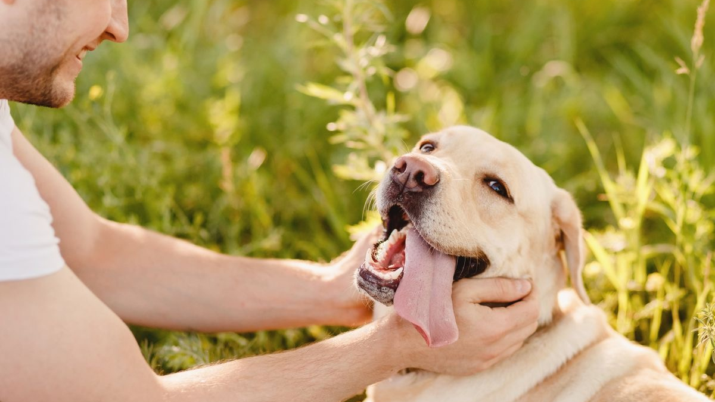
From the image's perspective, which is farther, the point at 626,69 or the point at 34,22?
the point at 626,69

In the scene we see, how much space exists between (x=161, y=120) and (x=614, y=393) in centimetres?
342

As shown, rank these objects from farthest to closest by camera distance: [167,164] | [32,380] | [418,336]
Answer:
[167,164], [418,336], [32,380]

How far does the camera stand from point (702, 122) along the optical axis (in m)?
4.49

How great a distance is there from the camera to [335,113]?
5102 mm

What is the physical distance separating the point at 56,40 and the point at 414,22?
4.28 meters

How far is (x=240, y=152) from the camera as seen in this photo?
487 centimetres

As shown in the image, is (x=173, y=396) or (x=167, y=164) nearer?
(x=173, y=396)

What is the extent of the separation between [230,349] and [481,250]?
144cm

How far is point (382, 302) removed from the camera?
2633 mm

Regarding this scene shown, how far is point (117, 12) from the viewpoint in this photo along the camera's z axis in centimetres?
256

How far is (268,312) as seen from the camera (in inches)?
129

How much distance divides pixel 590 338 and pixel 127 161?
2.70 meters

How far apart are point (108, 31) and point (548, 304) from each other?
6.80 ft

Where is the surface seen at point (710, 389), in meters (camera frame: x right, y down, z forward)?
(1.58, 0.85, 3.01)

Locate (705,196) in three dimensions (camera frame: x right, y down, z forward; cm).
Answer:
(216, -3, 417)

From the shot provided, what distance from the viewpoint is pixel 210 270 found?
3287mm

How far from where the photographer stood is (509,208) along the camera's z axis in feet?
9.12

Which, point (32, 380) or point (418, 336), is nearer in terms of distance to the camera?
point (32, 380)

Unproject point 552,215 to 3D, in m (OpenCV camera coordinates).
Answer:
(0.84, 0.06, 2.91)

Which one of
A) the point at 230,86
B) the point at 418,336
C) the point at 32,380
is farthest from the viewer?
the point at 230,86

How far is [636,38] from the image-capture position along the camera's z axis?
6.16 m

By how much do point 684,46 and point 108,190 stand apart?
3976 mm
